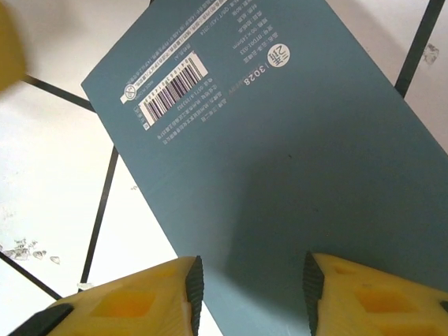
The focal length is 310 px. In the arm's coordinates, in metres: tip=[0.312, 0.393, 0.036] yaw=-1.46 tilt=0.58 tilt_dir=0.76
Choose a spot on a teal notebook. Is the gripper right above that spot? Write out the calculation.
Teal notebook: pixel (288, 139)
Going straight down, the gripper lands at: (263, 262)
Offset right in the image ~ 0.009 m
Offset up in the image ~ 0.039 m
Image right, in the arm's axes = (cos(yaw), sin(yaw)) = (cos(-1.46), sin(-1.46)) = (0.111, -0.994)
Image up, in the arm's axes = (-sin(yaw), cos(yaw)) = (0.994, 0.111)
Move = offset right * image right + offset up * image up = 0.009 * (0.111, -0.994) + 0.039 * (0.994, 0.111) = (0.040, -0.005) m
Target = tip + move = (0.312, 0.393) + (0.040, -0.005) = (0.352, 0.388) m
Distance to move = sqrt(0.040**2 + (-0.005)**2) = 0.040 m
Lined up (within 0.02 m)? 0.040 >= 0.02, so no
